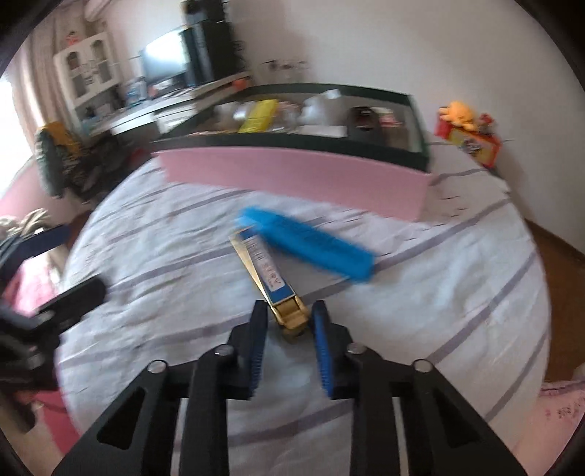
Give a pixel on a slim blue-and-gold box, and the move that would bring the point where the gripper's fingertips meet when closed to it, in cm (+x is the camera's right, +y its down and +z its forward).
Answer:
(271, 282), offset (-1.0, -2.0, -1.3)

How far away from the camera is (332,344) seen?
0.083 meters

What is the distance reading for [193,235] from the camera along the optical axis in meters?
0.175

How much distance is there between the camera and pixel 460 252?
0.134 metres

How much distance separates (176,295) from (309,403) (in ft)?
0.361

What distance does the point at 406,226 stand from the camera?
0.515ft

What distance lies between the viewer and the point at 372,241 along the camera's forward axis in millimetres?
152

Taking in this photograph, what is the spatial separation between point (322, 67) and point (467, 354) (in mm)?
1336

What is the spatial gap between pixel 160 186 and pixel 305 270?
0.214 metres

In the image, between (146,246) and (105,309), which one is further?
(146,246)

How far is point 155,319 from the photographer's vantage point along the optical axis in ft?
0.426

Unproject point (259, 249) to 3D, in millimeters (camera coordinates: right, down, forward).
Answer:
(-16, -1, 129)

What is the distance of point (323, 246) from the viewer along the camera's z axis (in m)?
0.139

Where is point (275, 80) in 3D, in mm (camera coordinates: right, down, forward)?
(-70, -994, 1044)

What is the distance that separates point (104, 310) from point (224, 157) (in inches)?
6.71

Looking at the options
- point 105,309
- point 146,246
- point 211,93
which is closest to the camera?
point 105,309

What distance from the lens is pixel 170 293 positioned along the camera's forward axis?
14.3 centimetres

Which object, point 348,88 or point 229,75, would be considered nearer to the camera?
point 348,88
